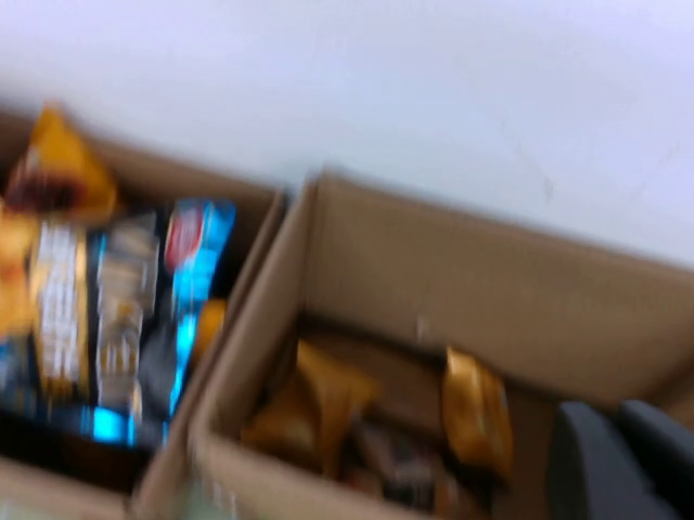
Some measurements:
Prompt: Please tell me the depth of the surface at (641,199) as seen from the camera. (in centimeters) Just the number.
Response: 37.5

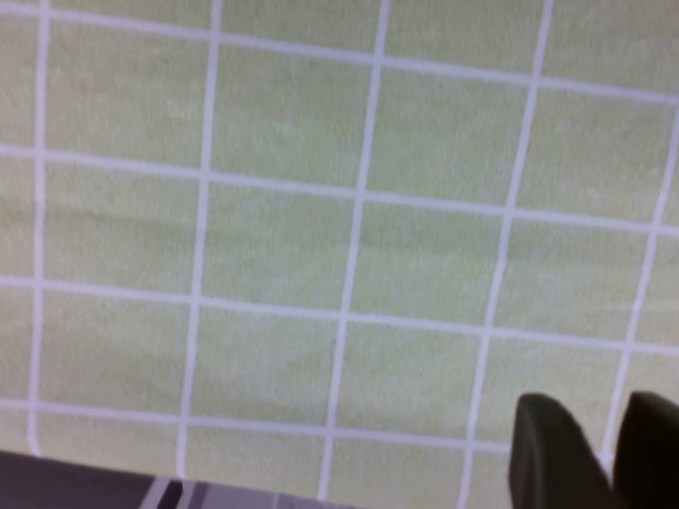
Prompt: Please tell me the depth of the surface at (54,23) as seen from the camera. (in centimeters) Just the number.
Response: 18.7

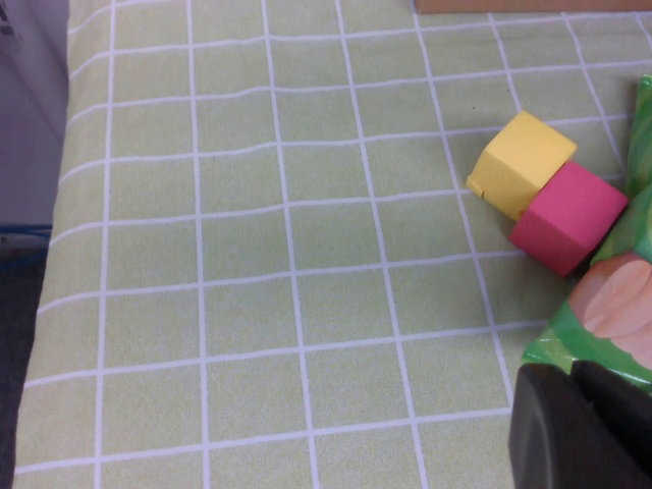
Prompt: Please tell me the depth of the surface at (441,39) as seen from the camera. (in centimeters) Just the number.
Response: 40.8

